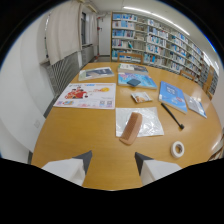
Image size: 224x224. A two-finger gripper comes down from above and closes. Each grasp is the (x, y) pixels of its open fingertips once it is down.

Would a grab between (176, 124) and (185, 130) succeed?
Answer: Yes

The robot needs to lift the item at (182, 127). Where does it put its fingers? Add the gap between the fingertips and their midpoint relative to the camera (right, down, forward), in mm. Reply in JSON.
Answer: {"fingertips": [[179, 130], [183, 124]], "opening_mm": 60, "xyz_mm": [311, 66, 294]}

